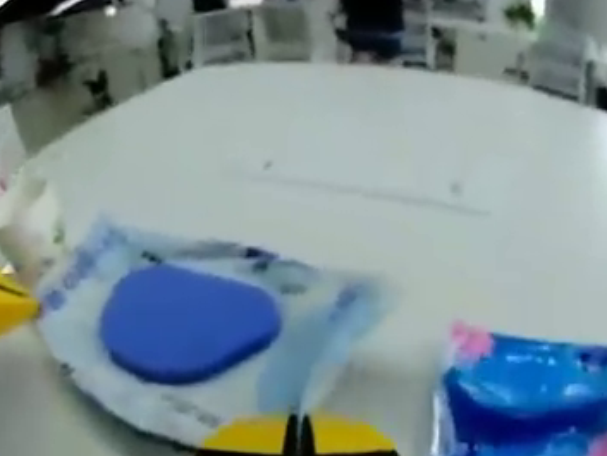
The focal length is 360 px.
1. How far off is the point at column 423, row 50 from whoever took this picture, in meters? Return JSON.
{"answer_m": 2.44}
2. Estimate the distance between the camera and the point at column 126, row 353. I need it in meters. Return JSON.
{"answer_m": 0.16}
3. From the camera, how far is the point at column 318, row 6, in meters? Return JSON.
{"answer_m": 2.14}
